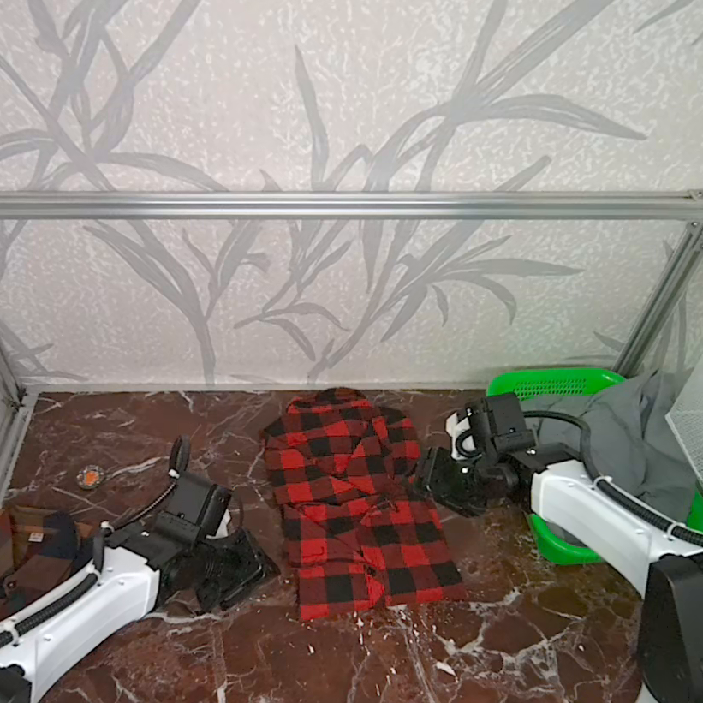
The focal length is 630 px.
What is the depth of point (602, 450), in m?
1.098
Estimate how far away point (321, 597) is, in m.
0.926
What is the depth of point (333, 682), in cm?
88.4
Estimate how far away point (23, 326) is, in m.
1.175
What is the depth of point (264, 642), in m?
0.919
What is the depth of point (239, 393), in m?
1.245
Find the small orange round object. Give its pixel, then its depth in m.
(88, 477), 1.109 m
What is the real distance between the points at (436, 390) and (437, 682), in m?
0.596
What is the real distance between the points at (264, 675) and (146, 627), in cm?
19.0
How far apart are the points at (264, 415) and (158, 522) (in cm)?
54.1
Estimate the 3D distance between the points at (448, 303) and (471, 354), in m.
0.142
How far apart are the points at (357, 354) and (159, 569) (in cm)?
74.2
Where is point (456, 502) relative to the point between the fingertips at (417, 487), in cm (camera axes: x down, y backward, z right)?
1.3, 9.6, 3.4
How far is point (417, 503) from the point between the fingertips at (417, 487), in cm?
10.3
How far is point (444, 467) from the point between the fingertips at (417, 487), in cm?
10.5
